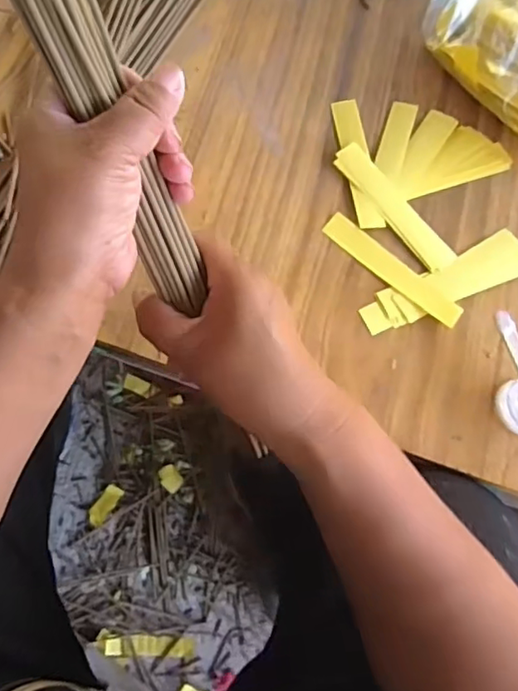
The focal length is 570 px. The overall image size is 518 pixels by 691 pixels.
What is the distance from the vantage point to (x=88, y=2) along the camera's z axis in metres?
0.21

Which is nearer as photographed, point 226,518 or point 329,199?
point 329,199

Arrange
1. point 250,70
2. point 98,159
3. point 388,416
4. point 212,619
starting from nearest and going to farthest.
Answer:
point 98,159 < point 388,416 < point 250,70 < point 212,619

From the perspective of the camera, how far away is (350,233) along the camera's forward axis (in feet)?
1.39

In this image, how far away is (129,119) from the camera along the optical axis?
0.731 feet

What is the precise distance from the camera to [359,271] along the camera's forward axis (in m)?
0.42

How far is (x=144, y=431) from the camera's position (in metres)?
0.78

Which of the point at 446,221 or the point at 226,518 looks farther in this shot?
the point at 226,518

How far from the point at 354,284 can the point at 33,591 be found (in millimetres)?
304

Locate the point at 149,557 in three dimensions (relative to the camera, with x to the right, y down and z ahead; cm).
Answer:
(-14.3, 26.1, 75.3)

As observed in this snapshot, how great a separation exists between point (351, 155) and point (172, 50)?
166 millimetres

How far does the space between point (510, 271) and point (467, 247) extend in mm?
34

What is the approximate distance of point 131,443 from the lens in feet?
2.54

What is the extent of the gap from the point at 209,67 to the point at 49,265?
0.943ft

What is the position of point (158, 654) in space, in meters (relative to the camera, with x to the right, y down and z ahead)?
(-0.126, 0.361, 0.734)

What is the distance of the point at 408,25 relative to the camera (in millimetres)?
480

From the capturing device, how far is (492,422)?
0.41 m

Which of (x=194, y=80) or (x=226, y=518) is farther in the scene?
(x=226, y=518)

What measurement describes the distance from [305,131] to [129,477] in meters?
0.52

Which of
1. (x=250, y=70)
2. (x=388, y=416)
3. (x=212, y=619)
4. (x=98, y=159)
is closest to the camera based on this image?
(x=98, y=159)

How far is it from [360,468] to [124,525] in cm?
54.9

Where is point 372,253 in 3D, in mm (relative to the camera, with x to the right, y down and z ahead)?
(80, -69, 424)

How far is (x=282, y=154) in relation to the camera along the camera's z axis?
1.414 ft
